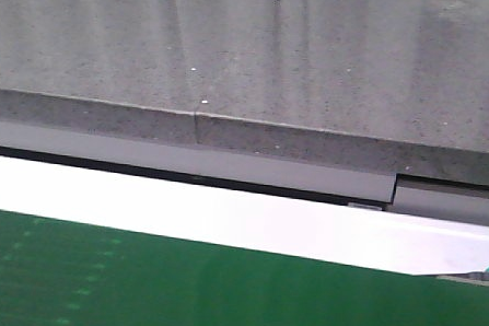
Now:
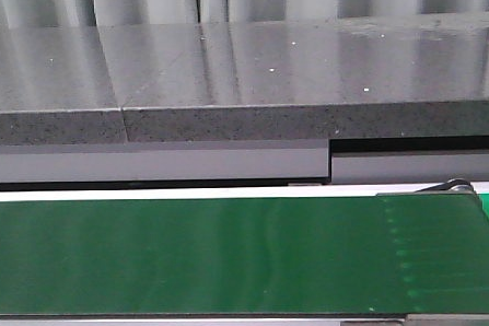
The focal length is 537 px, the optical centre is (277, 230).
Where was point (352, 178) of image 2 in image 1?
[415, 208]
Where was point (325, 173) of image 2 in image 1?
[387, 199]
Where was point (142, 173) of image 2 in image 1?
[206, 171]
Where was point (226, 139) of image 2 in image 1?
[294, 156]
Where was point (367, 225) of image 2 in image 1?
[425, 321]
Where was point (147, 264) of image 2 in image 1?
out of view
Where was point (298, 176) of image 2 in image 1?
[359, 197]
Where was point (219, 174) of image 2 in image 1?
[281, 184]
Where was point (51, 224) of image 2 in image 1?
[125, 264]
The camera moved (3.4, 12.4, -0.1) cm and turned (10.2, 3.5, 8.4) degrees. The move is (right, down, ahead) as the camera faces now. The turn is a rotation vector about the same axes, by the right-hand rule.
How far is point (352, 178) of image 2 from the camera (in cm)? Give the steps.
Match in image 1: (415, 208)
Lens distortion: small
Corrected for the turn = (415, 208) rotated by (-10.2, -3.5, -8.4) degrees = (384, 286)
Parallax in y = 286 − 178 = 108 px
Pixels from centre = 286 − 230 = 56 px
Depth = (focal length × move down − pixels from centre × move ahead) ÷ parallax = (537 × 12.4 − 56 × (-0.1)) ÷ 108 = (6658.8 − (-5.6)) ÷ 108 = 6664.4 ÷ 108 = 61.7 cm
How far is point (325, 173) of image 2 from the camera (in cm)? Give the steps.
Match in image 1: (387, 199)
Lens distortion: small
Corrected for the turn = (387, 199) rotated by (-10.2, -3.5, -8.4) degrees = (355, 281)
Parallax in y = 281 − 173 = 108 px
Pixels from centre = 281 − 230 = 51 px
Depth = (focal length × move down − pixels from centre × move ahead) ÷ parallax = (537 × 12.4 − 51 × (-0.1)) ÷ 108 = (6658.8 − (-5.1)) ÷ 108 = 6663.9 ÷ 108 = 61.7 cm
